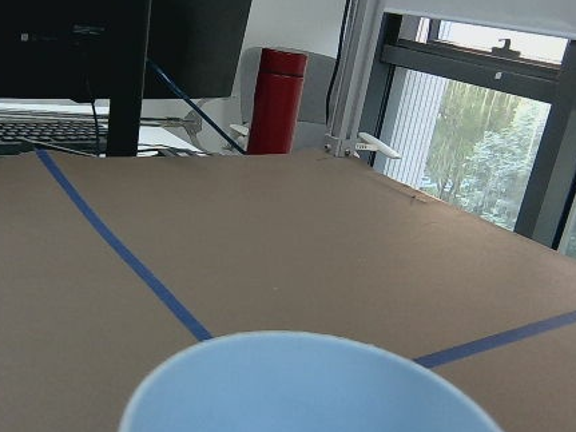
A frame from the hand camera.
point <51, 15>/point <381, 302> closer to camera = Point <381, 302>.
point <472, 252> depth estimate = 56 centimeters.
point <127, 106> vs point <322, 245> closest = Point <322, 245>.
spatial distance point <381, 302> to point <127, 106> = 40 centimeters.
